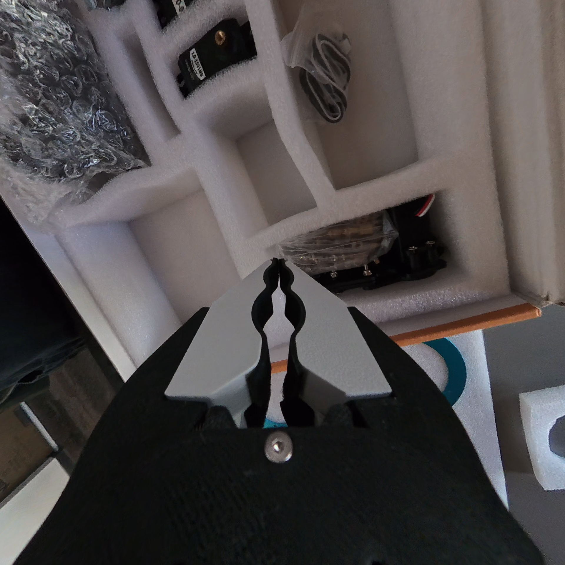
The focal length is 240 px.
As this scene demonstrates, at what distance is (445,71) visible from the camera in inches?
4.30

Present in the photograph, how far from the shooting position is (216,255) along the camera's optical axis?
0.746 feet

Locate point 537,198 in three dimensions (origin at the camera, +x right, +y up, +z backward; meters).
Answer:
(0.115, 0.038, -0.107)

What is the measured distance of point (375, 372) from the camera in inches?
2.76

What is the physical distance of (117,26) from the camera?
0.423 ft

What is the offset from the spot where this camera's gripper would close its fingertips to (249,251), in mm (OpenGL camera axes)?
(-21, 7, -4)

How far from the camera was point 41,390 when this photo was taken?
1.606 feet

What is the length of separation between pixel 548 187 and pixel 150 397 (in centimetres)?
17.3

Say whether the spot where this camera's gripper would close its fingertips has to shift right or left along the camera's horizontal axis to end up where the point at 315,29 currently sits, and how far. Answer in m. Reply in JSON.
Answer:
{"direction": "right", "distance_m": 0.020}

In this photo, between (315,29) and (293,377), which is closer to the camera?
(293,377)

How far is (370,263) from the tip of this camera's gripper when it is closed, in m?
0.060

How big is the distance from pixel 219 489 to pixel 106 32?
21.4cm

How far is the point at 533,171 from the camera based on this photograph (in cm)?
10.4

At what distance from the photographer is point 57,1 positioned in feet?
0.391

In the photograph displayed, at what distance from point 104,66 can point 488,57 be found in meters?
0.193

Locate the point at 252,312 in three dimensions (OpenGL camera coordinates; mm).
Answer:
(-12, -12, -93)

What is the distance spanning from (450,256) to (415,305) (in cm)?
3.5

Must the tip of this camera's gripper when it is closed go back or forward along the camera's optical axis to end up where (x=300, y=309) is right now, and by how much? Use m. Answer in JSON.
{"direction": "back", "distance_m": 0.057}

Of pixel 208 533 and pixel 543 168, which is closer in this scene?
pixel 208 533

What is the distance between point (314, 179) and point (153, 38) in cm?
11.3

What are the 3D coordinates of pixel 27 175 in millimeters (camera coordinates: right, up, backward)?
(-134, 56, -124)

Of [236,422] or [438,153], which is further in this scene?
[438,153]

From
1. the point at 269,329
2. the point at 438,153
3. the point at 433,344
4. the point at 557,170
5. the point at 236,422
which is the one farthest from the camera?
the point at 433,344

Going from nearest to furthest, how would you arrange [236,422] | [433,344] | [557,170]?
[236,422] → [557,170] → [433,344]

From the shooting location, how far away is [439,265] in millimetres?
138

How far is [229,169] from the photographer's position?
0.159m

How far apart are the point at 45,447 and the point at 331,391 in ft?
9.220
